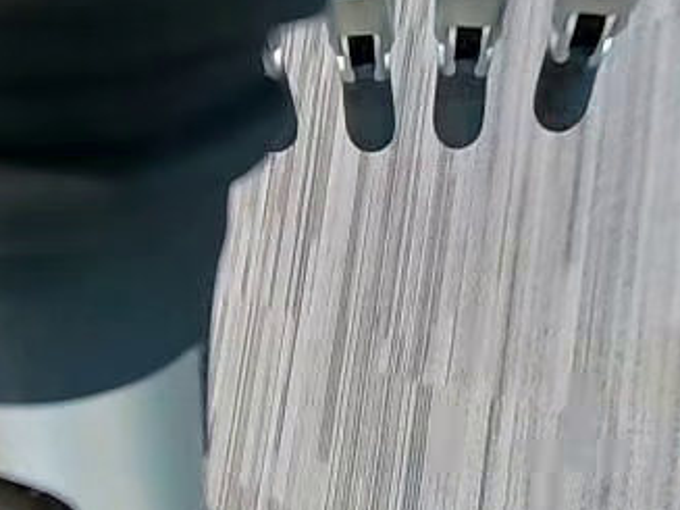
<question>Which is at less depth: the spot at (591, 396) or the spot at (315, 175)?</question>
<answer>The spot at (591, 396)</answer>
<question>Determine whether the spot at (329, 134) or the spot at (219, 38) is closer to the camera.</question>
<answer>The spot at (219, 38)</answer>
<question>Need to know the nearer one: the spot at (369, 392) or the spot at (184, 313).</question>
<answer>The spot at (184, 313)</answer>
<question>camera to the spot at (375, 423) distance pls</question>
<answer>0.895 meters</answer>
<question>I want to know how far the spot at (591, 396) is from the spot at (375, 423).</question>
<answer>0.307 meters</answer>
